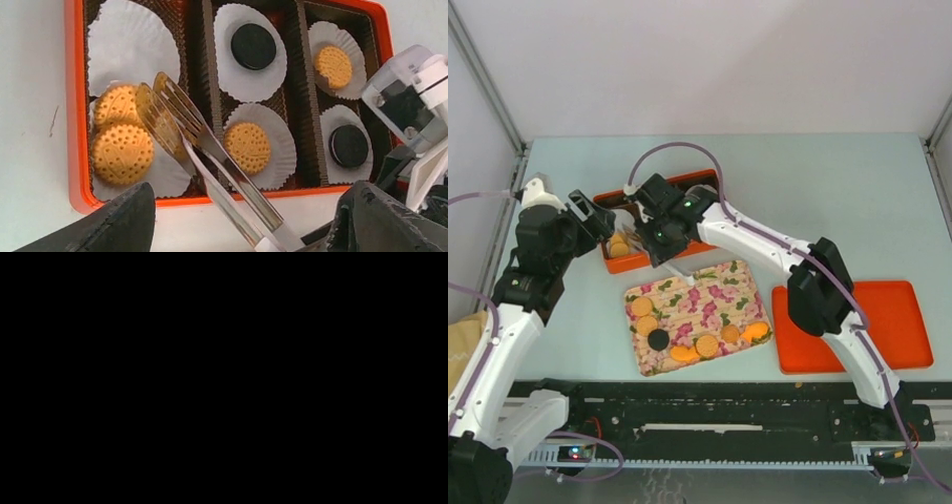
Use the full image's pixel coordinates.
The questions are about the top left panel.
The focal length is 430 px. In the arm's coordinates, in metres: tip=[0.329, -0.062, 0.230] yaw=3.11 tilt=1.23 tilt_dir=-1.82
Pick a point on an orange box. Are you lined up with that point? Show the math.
Orange box: pixel (72, 78)
Going straight down, the gripper lands at: (107, 233)
Error right in the picture ≈ -0.041 m
Error up in the picture ≈ 0.113 m
Picture right, in the arm's axes = (cos(yaw), sin(yaw)) = (cos(3.11), sin(3.11)) = (-1.000, 0.032)
Picture up, in the arm's axes = (-sin(yaw), cos(yaw)) = (-0.032, -1.000)
Move = error right × picture right + error up × picture up = -0.041 × (-1.000, 0.032) + 0.113 × (-0.032, -1.000) = (0.037, -0.114) m
New position = tip + move = (0.329, -0.062) + (0.037, -0.114) = (0.366, -0.176) m
Length of the move = √(0.037² + (-0.114)²) = 0.120 m
Lined up (within 0.02 m)? 0.120 ≥ 0.02, so no
